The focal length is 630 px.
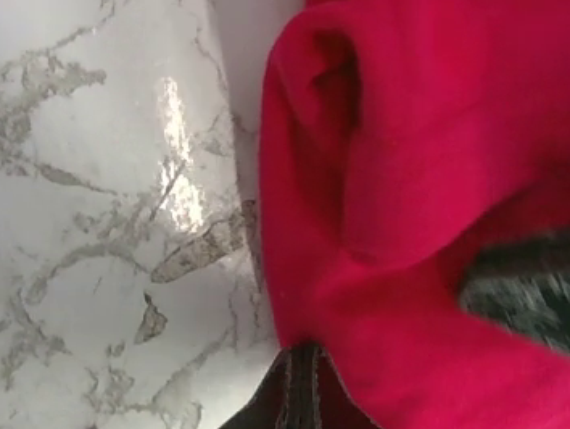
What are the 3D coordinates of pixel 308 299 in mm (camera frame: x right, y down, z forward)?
(5, 19, 142)

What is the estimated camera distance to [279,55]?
0.120 m

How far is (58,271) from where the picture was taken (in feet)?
0.407

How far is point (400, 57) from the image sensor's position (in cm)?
11.1

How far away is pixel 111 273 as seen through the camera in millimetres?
129

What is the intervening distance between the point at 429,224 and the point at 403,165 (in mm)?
13

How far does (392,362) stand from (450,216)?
0.046 meters

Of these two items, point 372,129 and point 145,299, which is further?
point 145,299

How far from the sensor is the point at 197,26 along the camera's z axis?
12.4 centimetres

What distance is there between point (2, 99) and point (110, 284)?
0.040 meters

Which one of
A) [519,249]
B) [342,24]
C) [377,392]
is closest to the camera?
[342,24]

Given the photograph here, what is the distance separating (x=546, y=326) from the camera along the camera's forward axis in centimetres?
13.1

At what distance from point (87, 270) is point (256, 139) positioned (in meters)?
0.044

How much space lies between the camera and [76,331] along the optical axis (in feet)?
0.422

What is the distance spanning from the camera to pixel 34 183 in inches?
4.64

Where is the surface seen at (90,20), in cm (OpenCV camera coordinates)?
(-3.4, -3.4, 11.6)

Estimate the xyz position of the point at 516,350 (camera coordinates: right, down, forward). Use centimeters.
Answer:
(6.2, 3.6, 16.4)

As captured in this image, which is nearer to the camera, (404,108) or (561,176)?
(404,108)

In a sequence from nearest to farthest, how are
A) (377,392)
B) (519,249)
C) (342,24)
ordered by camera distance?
(342,24) < (519,249) < (377,392)

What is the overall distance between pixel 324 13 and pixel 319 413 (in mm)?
67

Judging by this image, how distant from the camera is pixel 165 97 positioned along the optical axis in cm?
12.5

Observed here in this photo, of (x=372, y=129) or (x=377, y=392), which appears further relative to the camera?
(x=377, y=392)
